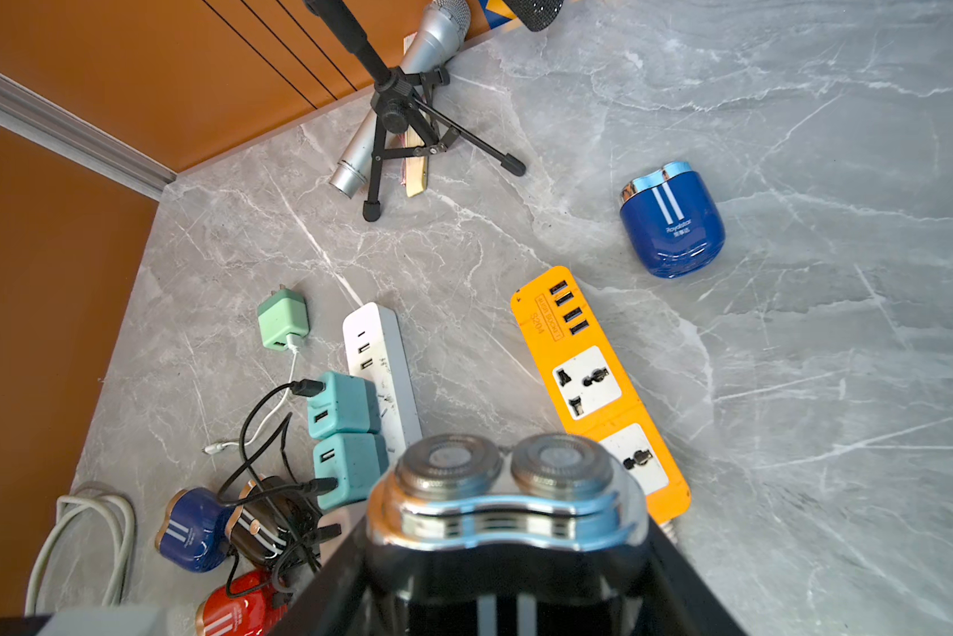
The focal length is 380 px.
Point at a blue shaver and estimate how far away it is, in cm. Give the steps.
Position in the image: (672, 230)
Opposite edges: (650, 173), (694, 271)
Size in the image = sqrt((694 - 650)^2 + (271 - 173)^2) = 107 px
True size: about 6.9 cm
Distance = focal length * true size / size in the image = 380 * 6.9 / 107 = 24.5 cm
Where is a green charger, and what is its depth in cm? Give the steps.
Position in the image: (281, 321)
Opposite edges: (279, 290), (287, 349)
Size in the image = sqrt((287 - 279)^2 + (349 - 290)^2) = 60 px
True size: about 5.6 cm
Distance = focal length * true size / size in the image = 380 * 5.6 / 60 = 35.5 cm
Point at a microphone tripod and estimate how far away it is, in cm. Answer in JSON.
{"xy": [398, 113], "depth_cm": 30.9}
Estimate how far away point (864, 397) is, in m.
0.210
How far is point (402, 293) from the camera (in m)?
0.360
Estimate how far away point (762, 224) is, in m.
0.257
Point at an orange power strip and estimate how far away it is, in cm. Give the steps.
Position in the image: (598, 388)
Opposite edges: (561, 421), (630, 383)
Size in the image = sqrt((630 - 561)^2 + (421 - 383)^2) = 79 px
True size: about 4.8 cm
Distance = focal length * true size / size in the image = 380 * 4.8 / 79 = 23.1 cm
